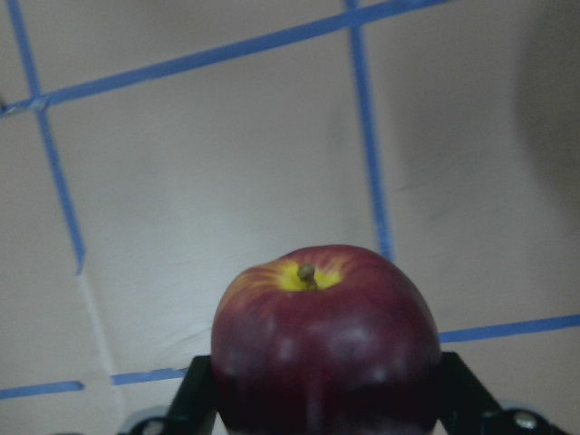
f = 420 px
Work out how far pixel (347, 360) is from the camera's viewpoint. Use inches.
It's 4.9 inches away.
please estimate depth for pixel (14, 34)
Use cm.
The camera is 31.2 centimeters from pixel (14, 34).
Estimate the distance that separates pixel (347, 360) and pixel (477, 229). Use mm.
It's about 211 millimeters.
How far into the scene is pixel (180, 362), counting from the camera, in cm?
That's 35.4 centimeters.
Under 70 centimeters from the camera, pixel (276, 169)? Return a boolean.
true
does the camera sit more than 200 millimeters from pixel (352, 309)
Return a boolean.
false
